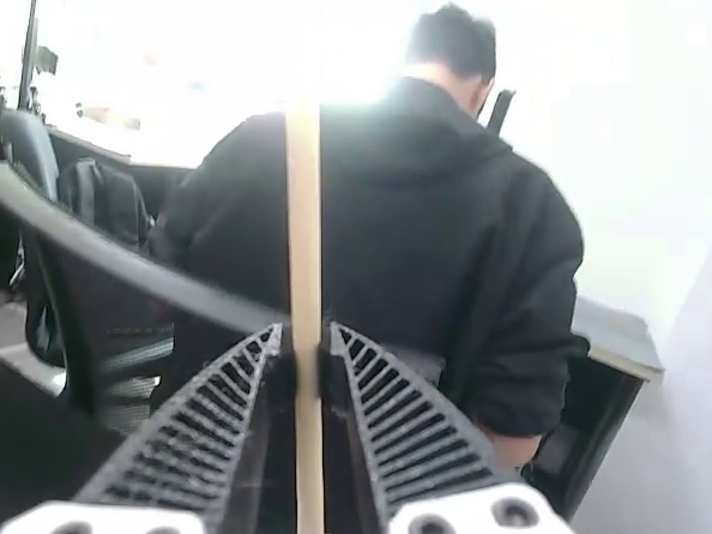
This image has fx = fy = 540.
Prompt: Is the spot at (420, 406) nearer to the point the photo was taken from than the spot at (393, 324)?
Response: Yes

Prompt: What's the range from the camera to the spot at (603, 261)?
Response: 1398mm

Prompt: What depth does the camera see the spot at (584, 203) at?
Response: 1425mm

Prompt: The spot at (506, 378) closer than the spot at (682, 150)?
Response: Yes

